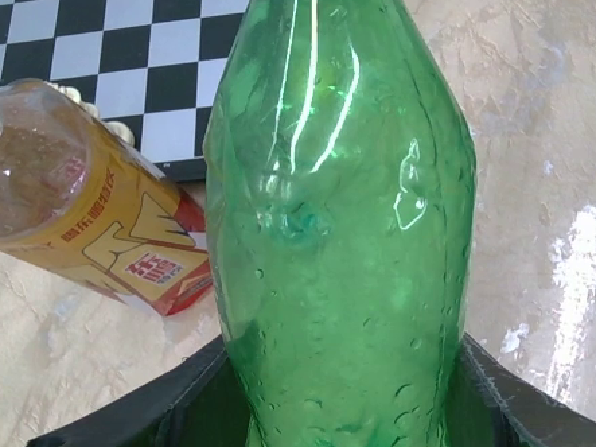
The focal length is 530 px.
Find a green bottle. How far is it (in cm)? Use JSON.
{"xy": [339, 146], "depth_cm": 8.4}
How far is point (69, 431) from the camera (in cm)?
7.8
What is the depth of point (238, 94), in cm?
8.6
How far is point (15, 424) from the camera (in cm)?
30.8
